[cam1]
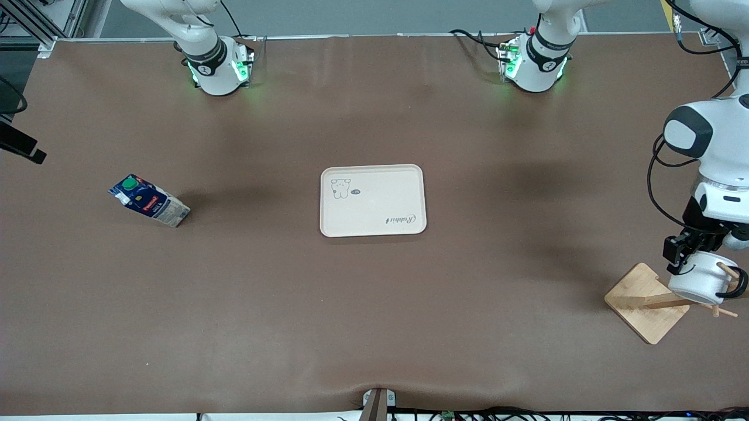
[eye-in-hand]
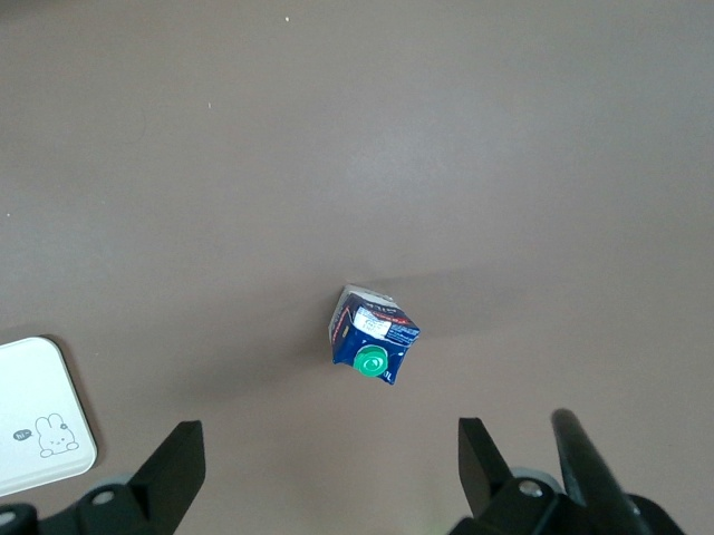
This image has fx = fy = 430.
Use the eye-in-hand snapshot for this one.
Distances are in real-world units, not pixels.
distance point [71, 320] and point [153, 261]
approx. 15.3 centimetres
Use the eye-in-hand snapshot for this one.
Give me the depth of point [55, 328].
approx. 63.1 centimetres
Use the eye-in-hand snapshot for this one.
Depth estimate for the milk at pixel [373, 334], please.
approx. 43.1 centimetres
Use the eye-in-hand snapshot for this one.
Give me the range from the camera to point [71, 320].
approx. 63.0 centimetres
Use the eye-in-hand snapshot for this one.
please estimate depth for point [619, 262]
approx. 63.4 centimetres
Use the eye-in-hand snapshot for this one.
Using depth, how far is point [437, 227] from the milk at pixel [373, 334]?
approx. 25.0 centimetres
